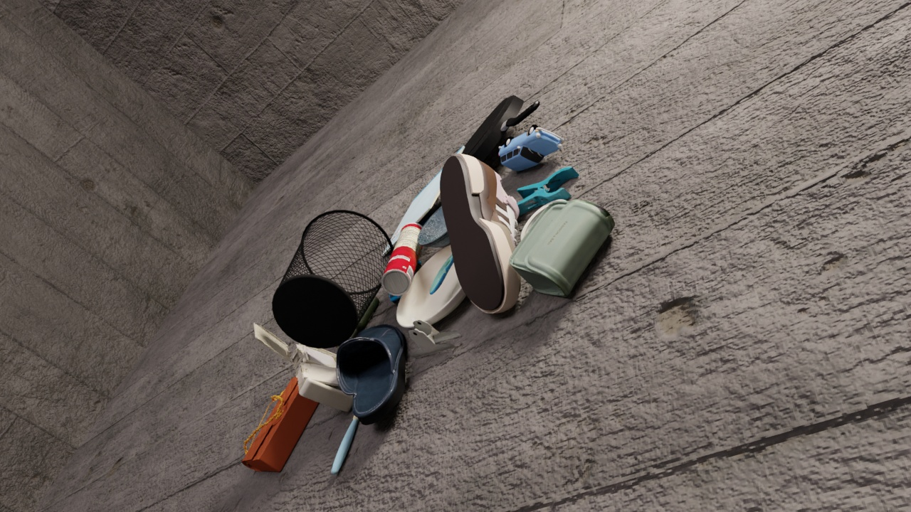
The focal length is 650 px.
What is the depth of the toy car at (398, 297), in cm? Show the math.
Endpoints: (419, 260), (391, 301)
Actual size ~ 9.4 cm
Size in the image = sqrt((419 - 391)**2 + (301 - 260)**2) = 50 px
Depth = focal length * actual size / size in the image = 650 * 9.4 / 50 = 122.2 cm
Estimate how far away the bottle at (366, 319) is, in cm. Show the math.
Endpoints: (378, 298), (353, 337)
Actual size ~ 8.8 cm
Size in the image = sqrt((378 - 353)**2 + (337 - 298)**2) = 46 px
Depth = focal length * actual size / size in the image = 650 * 8.8 / 46 = 124.3 cm
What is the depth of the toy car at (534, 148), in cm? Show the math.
Endpoints: (502, 165), (555, 133)
Actual size ~ 11.1 cm
Size in the image = sqrt((555 - 502)**2 + (165 - 133)**2) = 62 px
Depth = focal length * actual size / size in the image = 650 * 11.1 / 62 = 116.4 cm
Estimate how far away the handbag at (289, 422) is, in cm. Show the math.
Endpoints: (296, 377), (246, 467)
Actual size ~ 18.4 cm
Size in the image = sqrt((296 - 246)**2 + (467 - 377)**2) = 103 px
Depth = focal length * actual size / size in the image = 650 * 18.4 / 103 = 116.1 cm
